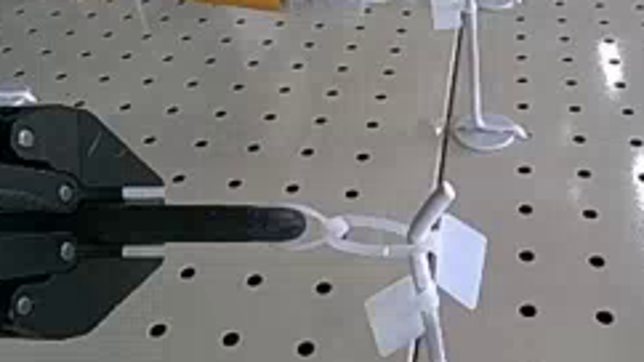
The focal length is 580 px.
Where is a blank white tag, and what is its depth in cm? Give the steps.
Pixel: (395, 304)
Opposite edges: (370, 324), (418, 310)
Size in the image = √((418 − 370)² + (324 − 310)²) = 50 px
Real size ≈ 1.2 cm
Distance = focal length × real size / size in the image = 580 × 1.2 / 50 = 13.9 cm
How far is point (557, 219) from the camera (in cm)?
26.2
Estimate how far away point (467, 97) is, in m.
0.340
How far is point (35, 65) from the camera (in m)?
0.374
